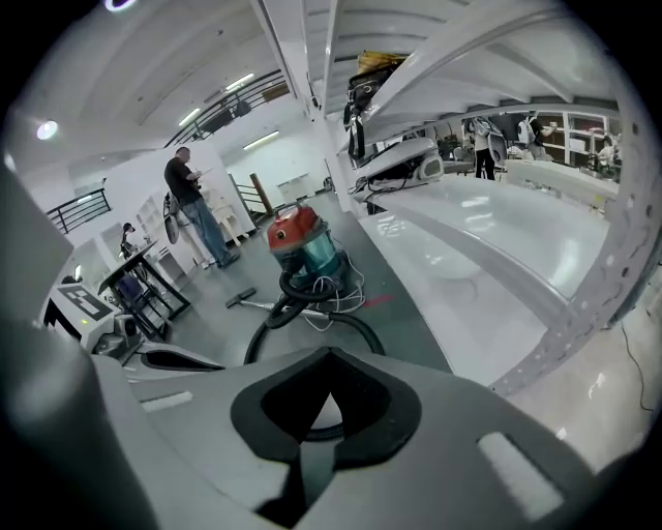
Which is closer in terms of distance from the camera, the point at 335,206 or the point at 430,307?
the point at 430,307

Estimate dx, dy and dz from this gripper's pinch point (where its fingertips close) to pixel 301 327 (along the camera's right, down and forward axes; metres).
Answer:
(-0.134, 0.228, 0.588)

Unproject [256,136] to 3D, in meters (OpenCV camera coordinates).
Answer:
(-2.369, -4.115, 3.746)

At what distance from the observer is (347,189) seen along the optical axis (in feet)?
5.828

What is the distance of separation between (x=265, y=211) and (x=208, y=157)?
7.026ft

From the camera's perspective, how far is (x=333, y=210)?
2270 millimetres

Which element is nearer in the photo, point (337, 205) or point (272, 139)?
point (337, 205)

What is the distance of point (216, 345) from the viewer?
75.1 centimetres

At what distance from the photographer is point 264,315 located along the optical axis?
0.848 m

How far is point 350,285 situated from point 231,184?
10.370 feet

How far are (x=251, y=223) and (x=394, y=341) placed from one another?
3.289m

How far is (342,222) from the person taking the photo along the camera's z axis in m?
1.694

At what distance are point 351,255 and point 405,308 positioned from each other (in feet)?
1.833

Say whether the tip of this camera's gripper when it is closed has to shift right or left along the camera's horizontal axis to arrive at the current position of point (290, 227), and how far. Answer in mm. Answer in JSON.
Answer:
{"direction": "left", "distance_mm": 166}

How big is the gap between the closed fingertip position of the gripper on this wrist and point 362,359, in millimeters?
32

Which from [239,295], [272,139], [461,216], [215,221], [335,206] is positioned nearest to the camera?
[461,216]

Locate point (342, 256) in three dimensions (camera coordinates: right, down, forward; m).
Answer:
(0.068, -0.069, 0.951)

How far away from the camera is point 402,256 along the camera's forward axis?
3.335 ft

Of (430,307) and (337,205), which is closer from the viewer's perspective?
(430,307)

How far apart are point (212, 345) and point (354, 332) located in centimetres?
86.5

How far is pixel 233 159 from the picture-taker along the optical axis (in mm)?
3955

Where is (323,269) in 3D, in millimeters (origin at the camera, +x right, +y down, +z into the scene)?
(-40, 10, 735)

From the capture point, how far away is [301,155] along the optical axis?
171.34 inches

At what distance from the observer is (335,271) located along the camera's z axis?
791mm

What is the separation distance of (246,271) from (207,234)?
0.884 meters

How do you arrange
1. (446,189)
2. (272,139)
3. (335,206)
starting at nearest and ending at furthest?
(446,189), (335,206), (272,139)

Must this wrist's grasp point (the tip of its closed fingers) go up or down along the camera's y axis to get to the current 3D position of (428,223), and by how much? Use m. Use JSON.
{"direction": "up", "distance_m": 0.177}
